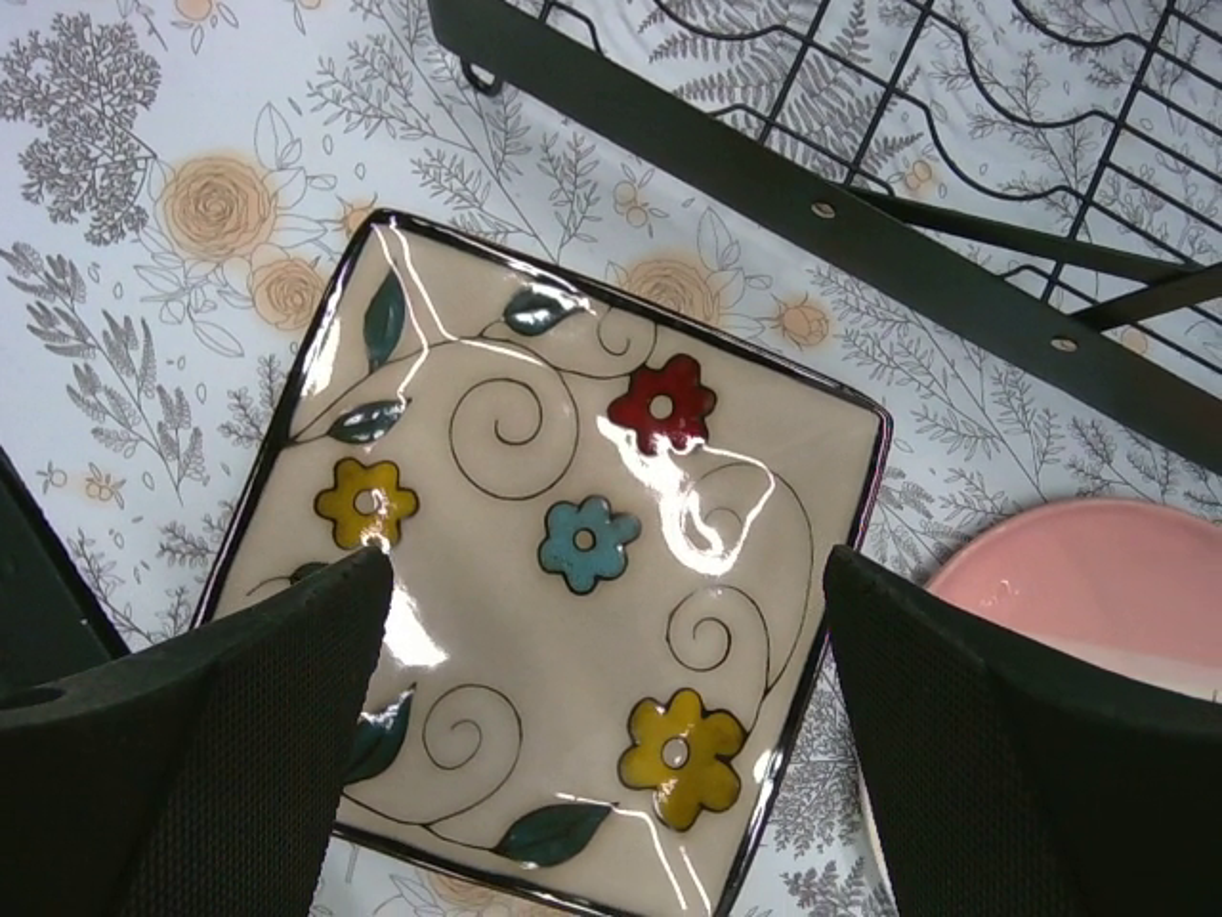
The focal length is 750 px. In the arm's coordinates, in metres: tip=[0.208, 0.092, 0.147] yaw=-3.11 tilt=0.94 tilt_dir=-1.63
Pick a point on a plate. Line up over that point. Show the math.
Plate: at (608, 495)
Going straight down, the gripper lands at: (566, 541)
Error right in the picture ≈ 0.016 m
Error up in the picture ≈ 0.018 m
Picture right, in the arm's axes = (cos(yaw), sin(yaw)) = (cos(-3.11), sin(-3.11)) = (-1.000, -0.032)
Picture up, in the arm's axes = (-sin(yaw), cos(yaw)) = (0.032, -1.000)
Move = error right × picture right + error up × picture up = 0.016 × (-1.000, -0.032) + 0.018 × (0.032, -1.000) = (-0.015, -0.019) m
Goal = tip + move = (0.208, 0.092) + (-0.015, -0.019) = (0.193, 0.073) m
Length of the move = √((-0.015)² + (-0.019)²) = 0.024 m
Lined up already (within 0.02 m)? 0.024 ≥ 0.02, so no
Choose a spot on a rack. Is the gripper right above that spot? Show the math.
Rack: at (766, 153)
Going straight down, the gripper lands at: (566, 541)
Error right in the picture ≈ 0.056 m
Error up in the picture ≈ 0.118 m
Picture right, in the arm's axes = (cos(yaw), sin(yaw)) = (cos(-3.11), sin(-3.11)) = (-1.000, -0.032)
Picture up, in the arm's axes = (-sin(yaw), cos(yaw)) = (0.032, -1.000)
Move = error right × picture right + error up × picture up = 0.056 × (-1.000, -0.032) + 0.118 × (0.032, -1.000) = (-0.052, -0.120) m
Goal = tip + move = (0.208, 0.092) + (-0.052, -0.120) = (0.156, -0.028) m
Length of the move = √((-0.052)² + (-0.120)²) = 0.131 m
Lined up (within 0.02 m)? 0.131 ≥ 0.02, so no
